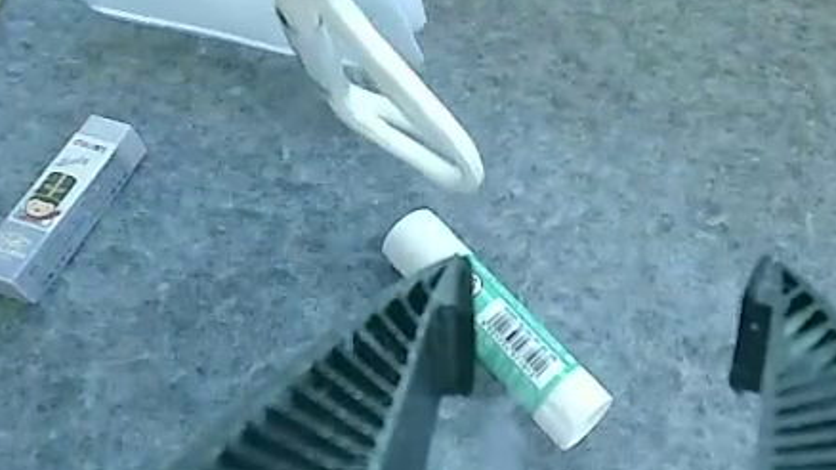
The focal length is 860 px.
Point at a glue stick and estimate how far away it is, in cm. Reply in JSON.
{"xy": [539, 371], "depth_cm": 23.7}
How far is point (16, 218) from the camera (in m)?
0.259
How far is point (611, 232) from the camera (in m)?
0.288
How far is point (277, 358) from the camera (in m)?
0.252
